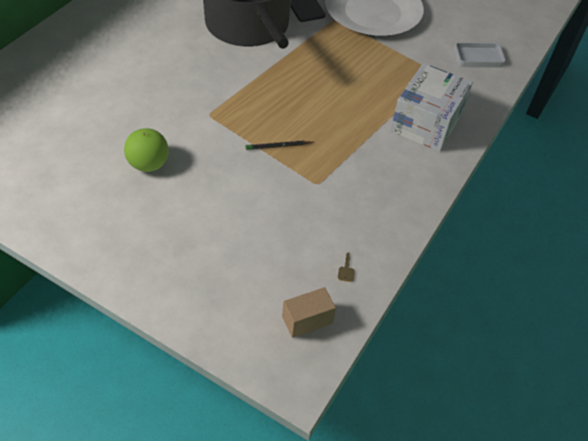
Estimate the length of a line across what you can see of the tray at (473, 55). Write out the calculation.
Physical size: about 10.9 cm
Opposite edges: (456, 55), (503, 55)
Apparent size = 503 - 456 = 47 px
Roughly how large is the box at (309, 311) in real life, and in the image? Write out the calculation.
Physical size: about 8.1 cm
Opposite edges: (284, 320), (333, 303)
Apparent size = sqrt((333 - 284)^2 + (320 - 303)^2) = 52 px
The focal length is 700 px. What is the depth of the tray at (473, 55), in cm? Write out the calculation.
Distance = focal length * physical size / apparent size = 700 * 10.9 / 47 = 162.3 cm
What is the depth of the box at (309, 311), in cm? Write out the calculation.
Distance = focal length * physical size / apparent size = 700 * 8.1 / 52 = 109.0 cm
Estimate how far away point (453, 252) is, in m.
2.129
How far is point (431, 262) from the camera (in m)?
2.101
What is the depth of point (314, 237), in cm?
124.1
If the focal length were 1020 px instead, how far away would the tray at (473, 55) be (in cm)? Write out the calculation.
Distance = focal length * physical size / apparent size = 1020 * 10.9 / 47 = 236.6 cm
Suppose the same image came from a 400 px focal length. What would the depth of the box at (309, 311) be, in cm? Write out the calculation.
Distance = focal length * physical size / apparent size = 400 * 8.1 / 52 = 62.3 cm
